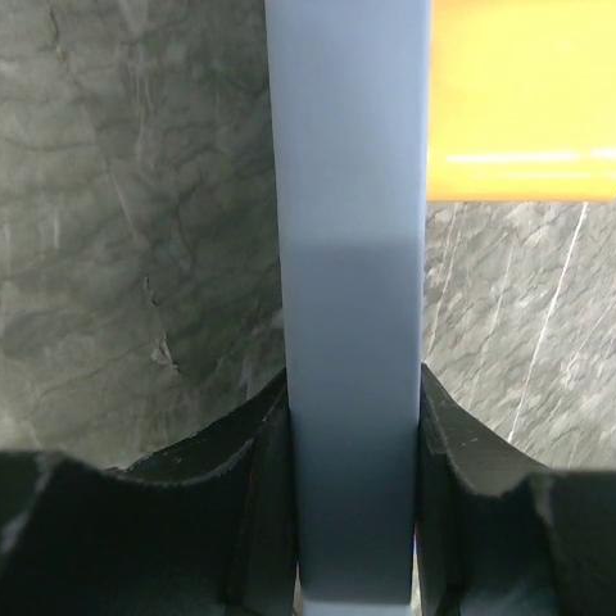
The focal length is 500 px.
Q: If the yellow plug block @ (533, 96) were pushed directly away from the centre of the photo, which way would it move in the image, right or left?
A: right
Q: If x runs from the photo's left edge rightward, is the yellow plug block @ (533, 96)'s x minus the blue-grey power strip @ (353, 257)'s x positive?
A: yes
